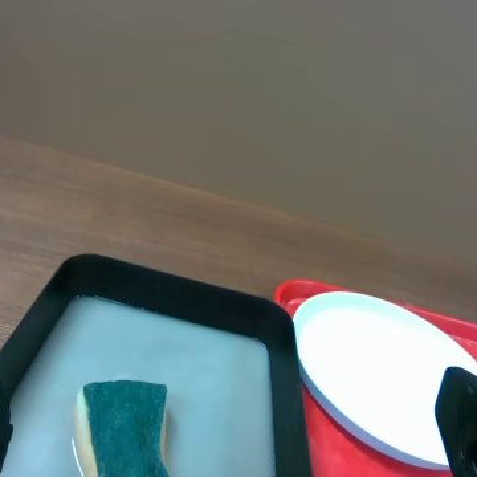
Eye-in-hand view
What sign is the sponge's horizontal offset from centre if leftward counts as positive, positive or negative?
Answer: positive
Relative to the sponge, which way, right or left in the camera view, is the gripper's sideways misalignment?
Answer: right
